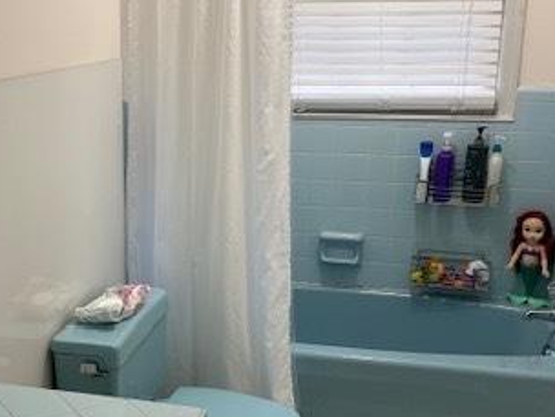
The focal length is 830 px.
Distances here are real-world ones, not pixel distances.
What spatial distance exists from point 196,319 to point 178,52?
879 mm

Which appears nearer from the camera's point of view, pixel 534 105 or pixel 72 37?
pixel 72 37

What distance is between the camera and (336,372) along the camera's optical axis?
9.47 ft

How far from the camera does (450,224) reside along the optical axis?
11.4 ft

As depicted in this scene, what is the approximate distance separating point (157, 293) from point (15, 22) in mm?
977

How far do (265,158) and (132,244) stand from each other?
0.54 meters

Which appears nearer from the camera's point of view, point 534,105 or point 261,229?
point 261,229

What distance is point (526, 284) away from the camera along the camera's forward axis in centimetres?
343

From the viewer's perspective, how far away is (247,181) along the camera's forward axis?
2.66 meters

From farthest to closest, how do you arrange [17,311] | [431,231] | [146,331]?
[431,231], [146,331], [17,311]

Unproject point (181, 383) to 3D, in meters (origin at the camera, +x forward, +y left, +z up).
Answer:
(2.82, 0.33, -0.60)

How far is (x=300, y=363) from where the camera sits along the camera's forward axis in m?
2.89

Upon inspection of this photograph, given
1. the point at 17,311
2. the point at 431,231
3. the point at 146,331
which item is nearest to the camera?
the point at 17,311

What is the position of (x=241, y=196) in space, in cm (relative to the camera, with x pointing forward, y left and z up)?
(266, 12, 4)

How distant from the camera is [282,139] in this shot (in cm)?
263

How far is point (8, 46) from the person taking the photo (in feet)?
6.16

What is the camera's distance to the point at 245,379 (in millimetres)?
2767

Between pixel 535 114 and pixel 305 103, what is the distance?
88cm

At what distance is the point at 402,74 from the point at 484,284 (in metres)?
0.90

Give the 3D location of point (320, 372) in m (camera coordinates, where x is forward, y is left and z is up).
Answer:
(2.90, -0.15, -0.57)

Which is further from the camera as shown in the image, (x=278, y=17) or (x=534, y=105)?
(x=534, y=105)

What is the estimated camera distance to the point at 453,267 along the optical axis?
347 centimetres

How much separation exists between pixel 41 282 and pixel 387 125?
178cm
